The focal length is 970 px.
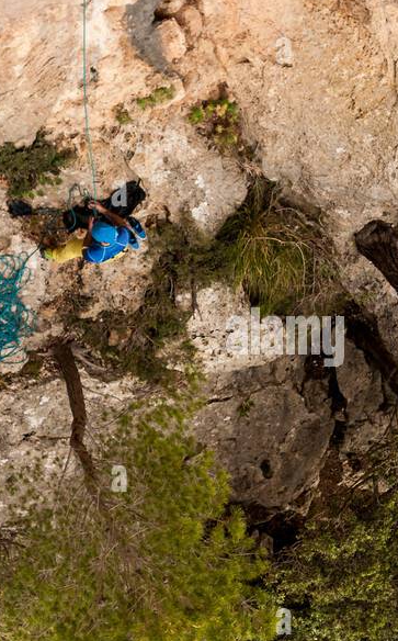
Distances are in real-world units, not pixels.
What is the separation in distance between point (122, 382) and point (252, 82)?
389cm

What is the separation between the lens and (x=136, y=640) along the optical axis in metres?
11.5

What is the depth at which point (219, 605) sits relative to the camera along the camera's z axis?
11961mm

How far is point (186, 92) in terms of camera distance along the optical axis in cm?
1121

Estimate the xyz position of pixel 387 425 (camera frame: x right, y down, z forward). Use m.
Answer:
(2.74, 1.52, 13.92)

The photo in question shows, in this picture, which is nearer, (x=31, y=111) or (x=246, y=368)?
(x=31, y=111)

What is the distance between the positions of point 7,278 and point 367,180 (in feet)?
14.8

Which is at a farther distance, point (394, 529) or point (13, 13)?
point (394, 529)

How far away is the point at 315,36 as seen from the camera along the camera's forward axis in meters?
11.1

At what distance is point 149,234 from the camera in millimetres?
11824

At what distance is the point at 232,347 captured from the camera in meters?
12.4

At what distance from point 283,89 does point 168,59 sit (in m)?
1.49

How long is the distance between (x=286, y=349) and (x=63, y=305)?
9.93 feet

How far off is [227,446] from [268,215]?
130 inches

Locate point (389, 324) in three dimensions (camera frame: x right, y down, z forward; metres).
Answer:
(2.62, 0.05, 13.20)

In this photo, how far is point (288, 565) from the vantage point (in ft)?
43.1

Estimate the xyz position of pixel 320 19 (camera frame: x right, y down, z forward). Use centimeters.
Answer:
(136, -331, 1092)

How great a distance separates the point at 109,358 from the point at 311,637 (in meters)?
4.63

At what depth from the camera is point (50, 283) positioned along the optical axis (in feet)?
38.2

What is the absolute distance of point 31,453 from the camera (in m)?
12.1

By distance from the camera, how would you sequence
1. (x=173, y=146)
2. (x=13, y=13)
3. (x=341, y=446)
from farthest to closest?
(x=341, y=446) → (x=173, y=146) → (x=13, y=13)

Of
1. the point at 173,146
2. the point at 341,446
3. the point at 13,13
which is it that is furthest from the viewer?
the point at 341,446

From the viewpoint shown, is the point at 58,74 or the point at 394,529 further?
the point at 394,529
